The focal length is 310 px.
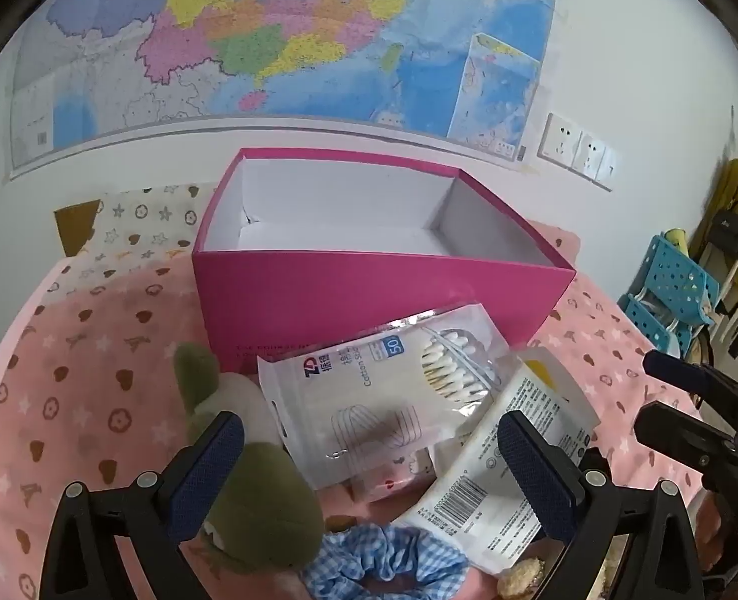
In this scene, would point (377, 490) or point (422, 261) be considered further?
point (422, 261)

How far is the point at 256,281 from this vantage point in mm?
165

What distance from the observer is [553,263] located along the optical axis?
0.830 ft

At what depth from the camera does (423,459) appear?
0.158 m

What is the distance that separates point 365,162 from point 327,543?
1.266ft

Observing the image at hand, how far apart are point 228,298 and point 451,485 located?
0.162 metres

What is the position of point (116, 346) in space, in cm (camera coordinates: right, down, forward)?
(-21.7, 3.4, 19.7)

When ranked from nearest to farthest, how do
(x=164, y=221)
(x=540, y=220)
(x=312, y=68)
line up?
(x=312, y=68) → (x=164, y=221) → (x=540, y=220)

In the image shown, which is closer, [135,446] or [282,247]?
[135,446]

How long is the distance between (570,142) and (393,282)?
502 mm

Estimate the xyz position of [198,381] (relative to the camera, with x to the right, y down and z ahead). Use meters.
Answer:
(-0.085, 0.039, 0.134)

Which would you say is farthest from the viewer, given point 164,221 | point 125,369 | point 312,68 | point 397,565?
point 164,221

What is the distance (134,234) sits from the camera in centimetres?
32.6

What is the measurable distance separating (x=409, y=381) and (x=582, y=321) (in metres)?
0.336

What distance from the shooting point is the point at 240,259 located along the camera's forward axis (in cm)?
15.4

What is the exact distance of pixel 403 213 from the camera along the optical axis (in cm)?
42.4

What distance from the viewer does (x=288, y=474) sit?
121 millimetres

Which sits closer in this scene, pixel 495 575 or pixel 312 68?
pixel 495 575

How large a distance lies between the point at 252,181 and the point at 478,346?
1.044ft

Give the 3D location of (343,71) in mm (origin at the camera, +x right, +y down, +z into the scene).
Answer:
(-33, -298, 320)

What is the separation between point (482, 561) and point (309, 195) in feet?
1.332

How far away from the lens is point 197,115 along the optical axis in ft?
1.017

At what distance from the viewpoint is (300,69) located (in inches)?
12.09
